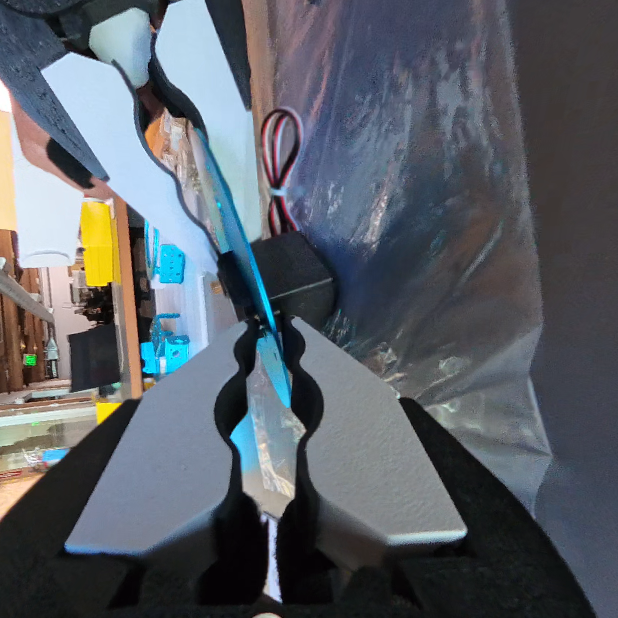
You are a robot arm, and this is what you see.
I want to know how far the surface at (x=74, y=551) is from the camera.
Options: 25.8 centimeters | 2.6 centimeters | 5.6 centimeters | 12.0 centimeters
5.6 centimeters
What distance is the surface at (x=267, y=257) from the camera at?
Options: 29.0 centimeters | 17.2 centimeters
17.2 centimeters
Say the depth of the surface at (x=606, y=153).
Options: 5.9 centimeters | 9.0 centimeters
9.0 centimeters
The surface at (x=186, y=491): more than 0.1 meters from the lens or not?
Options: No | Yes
No
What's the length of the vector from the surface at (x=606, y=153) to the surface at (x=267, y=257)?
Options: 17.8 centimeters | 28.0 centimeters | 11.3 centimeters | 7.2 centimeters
11.3 centimeters
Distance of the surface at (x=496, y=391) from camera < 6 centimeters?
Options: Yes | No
No
